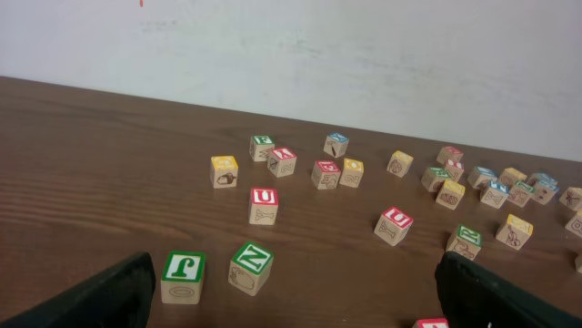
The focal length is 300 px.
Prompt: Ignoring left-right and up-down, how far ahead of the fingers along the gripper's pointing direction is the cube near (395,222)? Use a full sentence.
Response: The axial distance from the jaws to the cube near (395,222) is 0.21 m.

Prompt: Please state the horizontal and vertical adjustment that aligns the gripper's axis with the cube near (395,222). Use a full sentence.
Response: The alignment correction needed for the cube near (395,222) in the gripper's own frame is 0.12 m to the right and 0.14 m down.

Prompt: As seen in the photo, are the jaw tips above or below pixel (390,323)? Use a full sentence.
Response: In the photo, the jaw tips are above pixel (390,323).

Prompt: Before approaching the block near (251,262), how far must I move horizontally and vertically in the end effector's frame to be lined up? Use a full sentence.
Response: In the gripper's frame, pointing the fingers straight at the block near (251,262) calls for a shift of 0.04 m to the left and 0.12 m down.

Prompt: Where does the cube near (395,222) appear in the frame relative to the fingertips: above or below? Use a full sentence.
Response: The cube near (395,222) appears above the fingertips in the frame.

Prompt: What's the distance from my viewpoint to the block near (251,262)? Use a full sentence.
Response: The z-distance from the camera to the block near (251,262) is 0.26 m.

